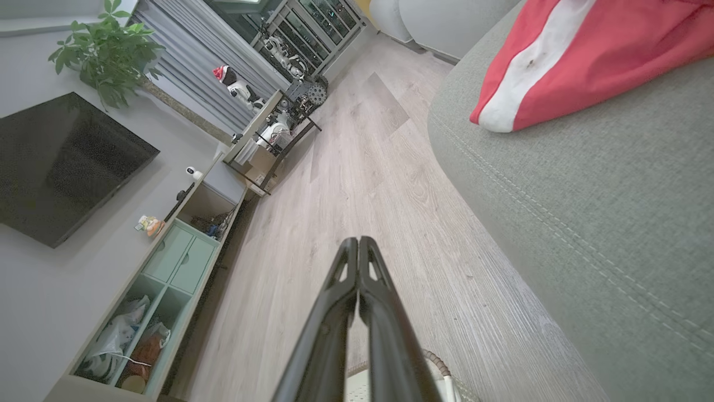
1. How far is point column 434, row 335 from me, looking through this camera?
Maybe 23.5 in.
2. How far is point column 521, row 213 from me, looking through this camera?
Maybe 9.3 in.
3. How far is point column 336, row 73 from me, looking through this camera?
Maybe 138.8 in.
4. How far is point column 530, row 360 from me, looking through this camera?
Maybe 17.7 in.
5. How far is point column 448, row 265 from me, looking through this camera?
Maybe 26.5 in.
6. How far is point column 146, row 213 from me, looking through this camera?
Maybe 79.0 in.
